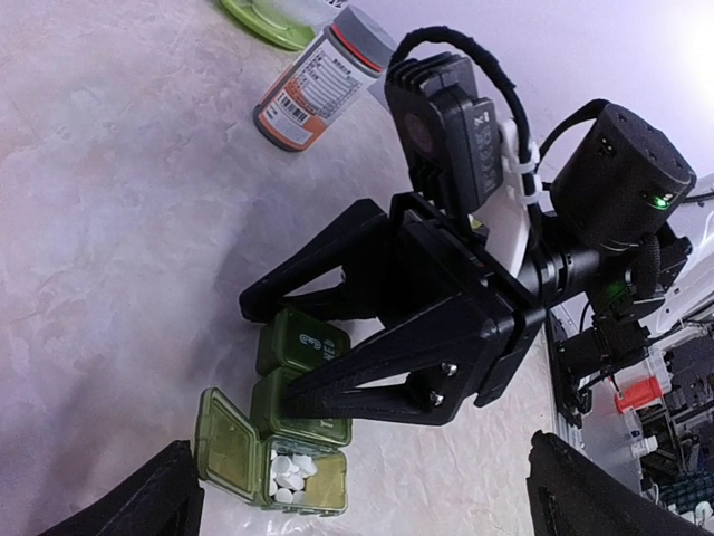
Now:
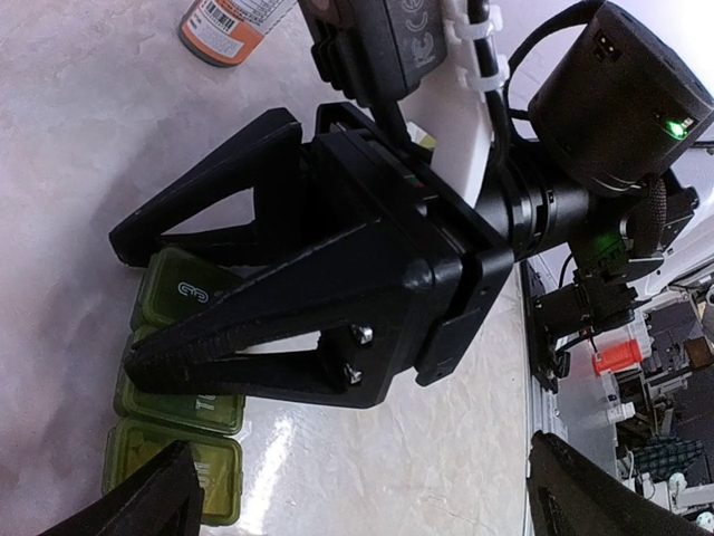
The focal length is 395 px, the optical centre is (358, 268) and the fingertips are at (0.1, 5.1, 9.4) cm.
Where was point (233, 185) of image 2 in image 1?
[337, 261]
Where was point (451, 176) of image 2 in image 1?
[500, 256]
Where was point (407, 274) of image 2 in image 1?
[483, 329]
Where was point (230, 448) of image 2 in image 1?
[342, 457]
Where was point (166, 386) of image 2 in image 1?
[307, 412]
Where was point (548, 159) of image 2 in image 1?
[566, 230]
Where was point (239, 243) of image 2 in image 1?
[335, 303]
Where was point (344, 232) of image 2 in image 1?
[438, 302]
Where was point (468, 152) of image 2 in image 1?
[513, 240]
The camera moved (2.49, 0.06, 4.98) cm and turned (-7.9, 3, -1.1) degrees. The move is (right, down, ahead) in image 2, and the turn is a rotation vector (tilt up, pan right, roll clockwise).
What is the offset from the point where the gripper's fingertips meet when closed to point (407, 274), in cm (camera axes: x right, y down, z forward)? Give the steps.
In image 1: (483, 329)
Lens distortion: too large to triangulate
Estimated depth ~ 8.6 cm
Right of the camera = (x - centre x) * depth / focal length = (407 - 358) * 8.6 / 395 = 1.1 cm
Down from the camera = (y - centre y) * depth / focal length = (274 - 268) * 8.6 / 395 = 0.1 cm
From the fingertips = (right, down, depth) - fingertips = (1.1, 0.1, 8.6) - (0.1, 5.1, 9.4) = (1.0, -5.0, -0.8) cm
Between the fingers? no
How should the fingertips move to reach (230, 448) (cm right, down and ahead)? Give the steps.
In image 1: (342, 457)
Lens distortion: too large to triangulate
Estimated depth ~ 11.1 cm
Right of the camera ~ -4.0 cm
Down from the camera ~ 5.6 cm
From the fingertips = (right, down, depth) - fingertips = (-4.0, 5.6, 11.1) - (0.1, 5.1, 9.4) = (-4.1, 0.5, 1.7) cm
Between the fingers? maybe
